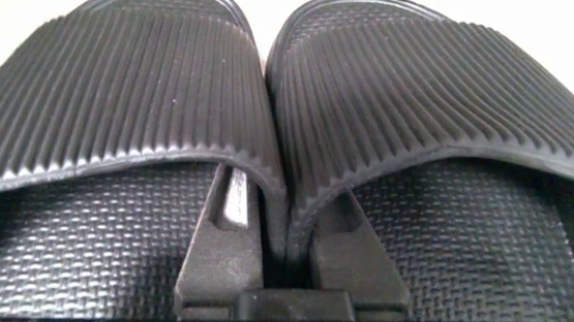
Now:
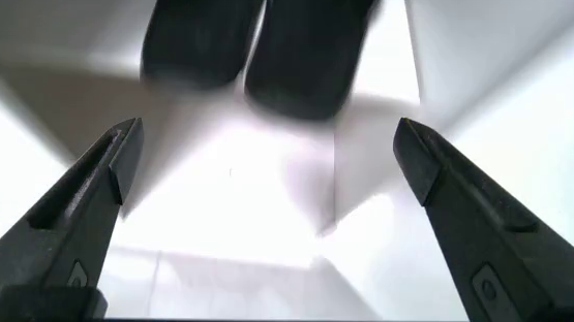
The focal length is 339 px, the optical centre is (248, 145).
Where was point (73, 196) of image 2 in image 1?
on the gripper
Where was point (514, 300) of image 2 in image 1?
on the gripper
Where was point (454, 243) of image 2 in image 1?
on the gripper
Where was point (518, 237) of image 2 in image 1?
on the gripper
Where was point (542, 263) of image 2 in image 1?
on the gripper
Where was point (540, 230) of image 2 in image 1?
on the gripper
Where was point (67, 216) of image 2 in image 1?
on the gripper
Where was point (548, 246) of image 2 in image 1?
on the gripper
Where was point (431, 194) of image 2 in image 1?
on the gripper
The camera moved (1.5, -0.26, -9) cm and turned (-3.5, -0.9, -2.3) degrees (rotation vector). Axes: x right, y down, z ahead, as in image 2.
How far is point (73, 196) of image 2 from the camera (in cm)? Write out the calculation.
Same point in image 1: it moves with the camera, so can't triangulate
Depth ≈ 8.6 cm
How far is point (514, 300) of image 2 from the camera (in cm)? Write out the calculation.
Same point in image 1: it moves with the camera, so can't triangulate
Depth ≈ 7.2 cm
